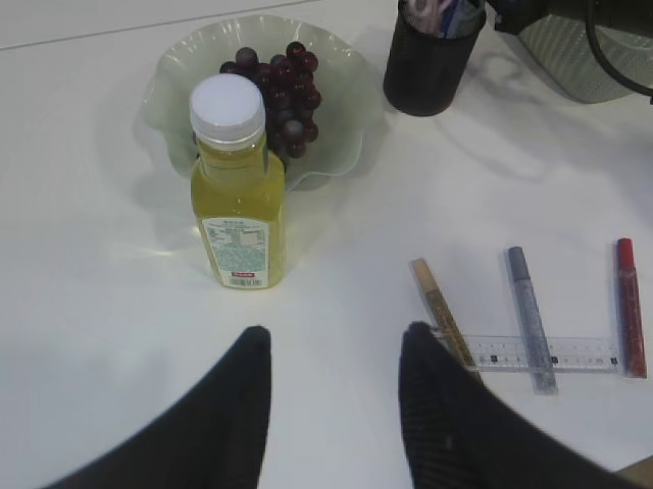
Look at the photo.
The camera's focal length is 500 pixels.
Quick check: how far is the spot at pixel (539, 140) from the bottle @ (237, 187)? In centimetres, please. Looks like 37.1 cm.
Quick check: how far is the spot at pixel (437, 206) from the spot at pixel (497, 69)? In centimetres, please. Looks like 21.3 cm.
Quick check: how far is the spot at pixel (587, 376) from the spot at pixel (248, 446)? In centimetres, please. Looks like 40.6 cm.
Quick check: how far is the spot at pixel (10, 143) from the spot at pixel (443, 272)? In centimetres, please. Looks like 43.1 cm.
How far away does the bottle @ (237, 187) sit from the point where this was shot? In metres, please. The camera is 0.310 m from the bottle @ (237, 187).
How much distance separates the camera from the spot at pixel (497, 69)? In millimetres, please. 589 mm or so.
